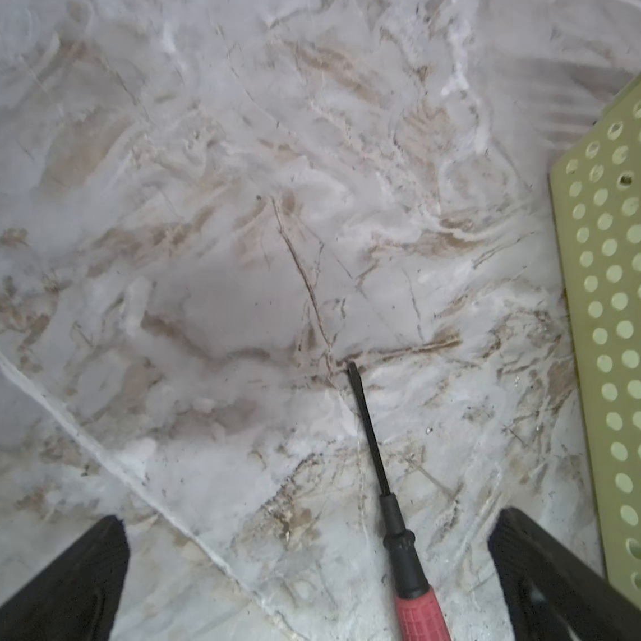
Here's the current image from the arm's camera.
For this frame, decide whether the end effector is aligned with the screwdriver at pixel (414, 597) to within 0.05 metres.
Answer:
no
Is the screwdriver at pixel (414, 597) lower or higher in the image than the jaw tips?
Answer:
In the image, the screwdriver at pixel (414, 597) appears lower than the jaw tips.
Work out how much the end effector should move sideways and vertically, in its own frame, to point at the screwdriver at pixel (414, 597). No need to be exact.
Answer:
To center the screwdriver at pixel (414, 597) on the tool axis, the gripper moves 0.05 metres to the right and 0.10 metres down.
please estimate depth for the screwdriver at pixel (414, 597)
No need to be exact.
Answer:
The screwdriver at pixel (414, 597) sits about 0.18 metres away.
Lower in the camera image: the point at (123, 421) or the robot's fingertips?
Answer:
The robot's fingertips are lower in the camera image.
